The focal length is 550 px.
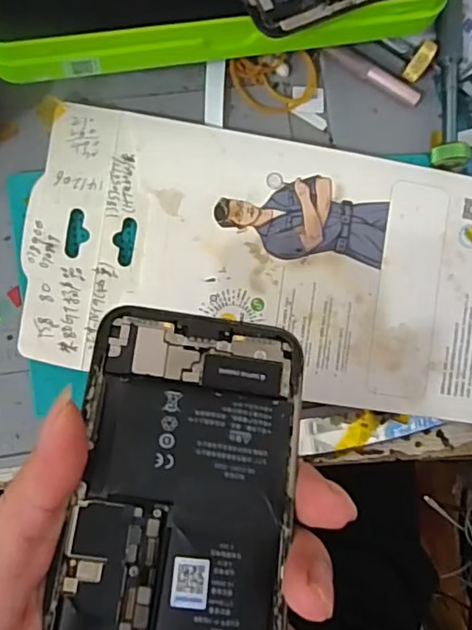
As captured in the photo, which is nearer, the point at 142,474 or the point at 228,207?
the point at 142,474

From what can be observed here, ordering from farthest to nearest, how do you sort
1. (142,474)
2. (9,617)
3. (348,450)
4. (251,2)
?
(348,450) > (251,2) > (142,474) > (9,617)

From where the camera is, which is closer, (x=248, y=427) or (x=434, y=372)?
(x=248, y=427)

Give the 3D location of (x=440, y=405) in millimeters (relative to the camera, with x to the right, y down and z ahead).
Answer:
(98, 44, 268)

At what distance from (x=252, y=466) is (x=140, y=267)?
114 mm

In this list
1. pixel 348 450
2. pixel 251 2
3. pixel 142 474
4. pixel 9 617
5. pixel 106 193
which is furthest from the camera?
pixel 348 450

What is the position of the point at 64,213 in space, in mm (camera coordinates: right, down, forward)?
(-76, -45, 244)

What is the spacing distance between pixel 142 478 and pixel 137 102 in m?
0.180

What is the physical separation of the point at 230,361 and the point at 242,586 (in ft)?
0.230

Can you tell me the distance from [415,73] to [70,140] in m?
0.164

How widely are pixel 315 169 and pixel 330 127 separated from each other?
1.07 inches

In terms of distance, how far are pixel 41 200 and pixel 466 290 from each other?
0.670ft

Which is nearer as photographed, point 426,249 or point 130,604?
point 130,604

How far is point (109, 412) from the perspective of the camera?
0.566 ft

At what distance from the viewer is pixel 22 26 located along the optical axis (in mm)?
214

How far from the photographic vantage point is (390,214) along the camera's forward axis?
27.0 centimetres

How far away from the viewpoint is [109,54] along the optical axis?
22.0 cm

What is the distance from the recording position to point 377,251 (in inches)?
10.57

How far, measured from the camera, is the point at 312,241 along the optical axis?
0.863 ft

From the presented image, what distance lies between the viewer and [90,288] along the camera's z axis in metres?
0.243

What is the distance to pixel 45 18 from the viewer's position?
21.8cm

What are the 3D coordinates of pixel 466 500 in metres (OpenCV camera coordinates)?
(0.353, 0.286, 0.847)

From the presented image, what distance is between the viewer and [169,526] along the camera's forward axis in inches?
6.41
